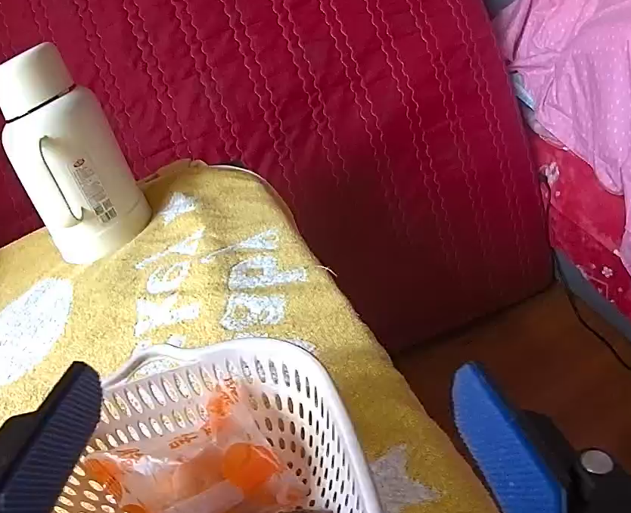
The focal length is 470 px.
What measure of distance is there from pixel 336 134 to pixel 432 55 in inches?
11.91

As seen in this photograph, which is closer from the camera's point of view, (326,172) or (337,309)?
(337,309)

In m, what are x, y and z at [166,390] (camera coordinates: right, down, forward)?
(-0.075, 0.068, 0.220)

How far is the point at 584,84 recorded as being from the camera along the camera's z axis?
0.890 metres

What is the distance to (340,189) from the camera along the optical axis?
1.035 metres

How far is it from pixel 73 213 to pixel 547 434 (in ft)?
1.587

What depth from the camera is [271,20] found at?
0.916 m

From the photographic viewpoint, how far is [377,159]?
3.380 feet

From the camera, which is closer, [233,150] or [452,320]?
[233,150]

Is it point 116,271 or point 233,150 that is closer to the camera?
point 116,271

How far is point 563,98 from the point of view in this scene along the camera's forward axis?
0.987m

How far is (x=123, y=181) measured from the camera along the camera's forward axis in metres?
0.495

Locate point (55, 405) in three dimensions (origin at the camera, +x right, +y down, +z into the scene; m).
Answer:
(-0.056, 0.033, 0.086)

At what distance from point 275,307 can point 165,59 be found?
2.537ft

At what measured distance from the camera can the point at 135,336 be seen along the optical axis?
1.178ft

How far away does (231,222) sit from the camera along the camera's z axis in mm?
479

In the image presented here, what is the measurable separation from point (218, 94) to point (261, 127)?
0.119 m

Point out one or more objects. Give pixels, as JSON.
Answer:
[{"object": "clear bag", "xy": [196, 482]}, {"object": "white basket", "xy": [319, 435]}]
